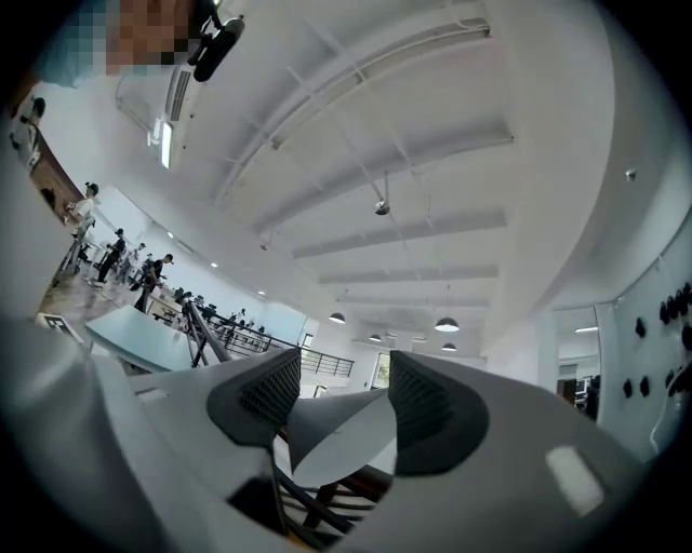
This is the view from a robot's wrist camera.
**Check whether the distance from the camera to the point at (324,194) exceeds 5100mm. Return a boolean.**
False

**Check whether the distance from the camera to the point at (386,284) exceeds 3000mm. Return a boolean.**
True

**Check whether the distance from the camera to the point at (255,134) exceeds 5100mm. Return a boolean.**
False

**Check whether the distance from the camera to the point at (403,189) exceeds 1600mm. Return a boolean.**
True

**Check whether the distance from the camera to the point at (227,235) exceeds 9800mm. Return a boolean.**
False

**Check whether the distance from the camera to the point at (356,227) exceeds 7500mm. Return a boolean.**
False

